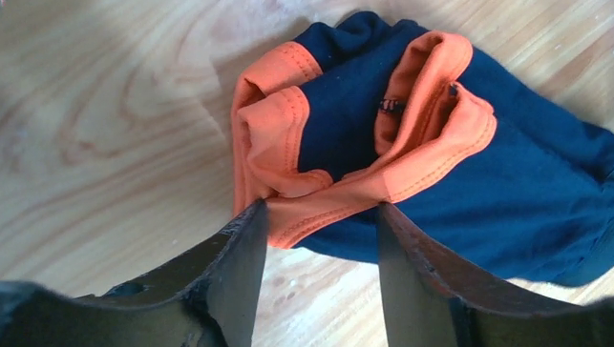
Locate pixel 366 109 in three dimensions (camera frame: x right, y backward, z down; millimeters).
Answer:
(20, -136, -21)

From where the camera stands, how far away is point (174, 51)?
120mm

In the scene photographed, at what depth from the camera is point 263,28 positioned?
0.420 feet

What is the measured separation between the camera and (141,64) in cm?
11.8

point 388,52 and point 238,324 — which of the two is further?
point 388,52

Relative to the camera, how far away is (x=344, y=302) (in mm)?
200

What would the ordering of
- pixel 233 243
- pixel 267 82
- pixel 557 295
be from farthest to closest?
pixel 557 295, pixel 267 82, pixel 233 243

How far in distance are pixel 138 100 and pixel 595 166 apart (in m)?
0.20

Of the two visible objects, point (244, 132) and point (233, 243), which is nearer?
point (233, 243)

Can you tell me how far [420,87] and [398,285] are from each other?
2.38 inches

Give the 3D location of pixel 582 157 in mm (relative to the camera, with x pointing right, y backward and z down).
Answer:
(132, -191, -7)

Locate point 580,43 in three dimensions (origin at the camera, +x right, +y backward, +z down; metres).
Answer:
(0.137, -0.197, -0.065)

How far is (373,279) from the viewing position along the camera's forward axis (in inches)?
7.97

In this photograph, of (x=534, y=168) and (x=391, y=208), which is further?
(x=534, y=168)

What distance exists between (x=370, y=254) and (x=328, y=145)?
1.94 inches

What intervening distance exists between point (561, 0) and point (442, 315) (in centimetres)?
17.7

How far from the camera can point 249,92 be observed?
12.8cm

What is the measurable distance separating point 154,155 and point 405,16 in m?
0.10

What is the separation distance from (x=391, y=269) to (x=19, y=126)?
108 millimetres

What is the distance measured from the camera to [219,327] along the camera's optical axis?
0.268 ft

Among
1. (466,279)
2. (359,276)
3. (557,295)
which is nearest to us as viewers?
(466,279)

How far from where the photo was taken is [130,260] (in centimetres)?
14.2

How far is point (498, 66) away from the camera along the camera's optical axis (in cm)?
16.3
